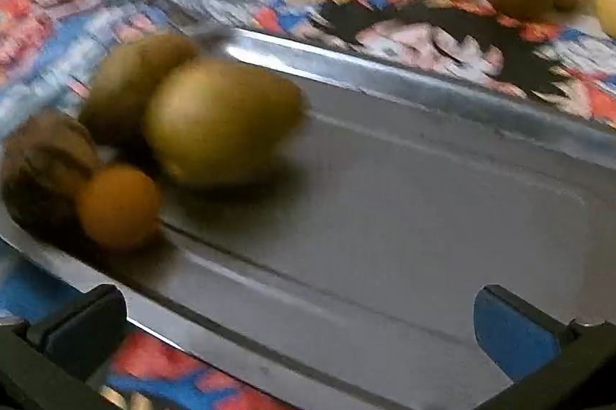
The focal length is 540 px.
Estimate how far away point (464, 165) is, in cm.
26.0
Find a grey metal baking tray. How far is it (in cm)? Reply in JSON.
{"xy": [331, 282], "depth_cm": 21.1}
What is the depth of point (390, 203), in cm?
24.2
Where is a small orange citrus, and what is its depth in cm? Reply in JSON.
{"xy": [119, 205], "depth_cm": 20.6}
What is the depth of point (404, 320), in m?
0.197
